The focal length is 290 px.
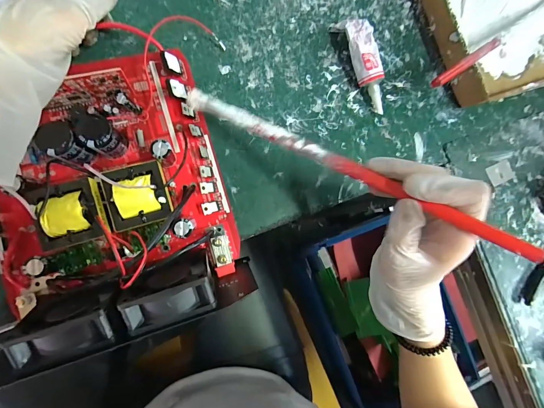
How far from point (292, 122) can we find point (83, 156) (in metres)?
0.181

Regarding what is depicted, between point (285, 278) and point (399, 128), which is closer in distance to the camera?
point (399, 128)

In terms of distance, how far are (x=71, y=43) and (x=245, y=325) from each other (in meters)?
0.402

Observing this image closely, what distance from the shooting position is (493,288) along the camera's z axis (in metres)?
0.305

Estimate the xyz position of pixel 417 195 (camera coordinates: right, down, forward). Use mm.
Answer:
(90, -5, 178)

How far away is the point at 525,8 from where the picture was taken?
12.55 inches

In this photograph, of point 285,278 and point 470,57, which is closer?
point 470,57

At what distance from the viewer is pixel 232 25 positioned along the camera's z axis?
272mm

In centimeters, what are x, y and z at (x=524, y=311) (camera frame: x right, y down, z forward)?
(26.3, 11.2, 30.2)

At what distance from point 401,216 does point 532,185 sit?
0.810 feet

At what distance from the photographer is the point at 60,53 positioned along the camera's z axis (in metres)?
0.186

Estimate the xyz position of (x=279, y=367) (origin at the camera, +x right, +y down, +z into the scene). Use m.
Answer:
(0.011, 0.247, 0.437)

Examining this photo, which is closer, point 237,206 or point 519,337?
point 237,206

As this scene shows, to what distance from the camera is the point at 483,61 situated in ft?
1.030

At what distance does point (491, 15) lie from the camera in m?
0.315

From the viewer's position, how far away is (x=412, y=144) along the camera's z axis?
302mm

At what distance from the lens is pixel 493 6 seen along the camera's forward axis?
31.6 cm

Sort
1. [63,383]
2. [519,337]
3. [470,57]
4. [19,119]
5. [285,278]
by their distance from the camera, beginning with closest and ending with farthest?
[19,119] < [470,57] < [519,337] < [63,383] < [285,278]

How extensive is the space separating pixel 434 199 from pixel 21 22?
0.266 meters

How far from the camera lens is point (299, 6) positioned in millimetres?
283

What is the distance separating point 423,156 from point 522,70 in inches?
6.11

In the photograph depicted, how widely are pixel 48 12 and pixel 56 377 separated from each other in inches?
18.24

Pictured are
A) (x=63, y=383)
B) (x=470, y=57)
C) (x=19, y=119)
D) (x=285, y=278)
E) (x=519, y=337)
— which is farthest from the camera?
(x=285, y=278)
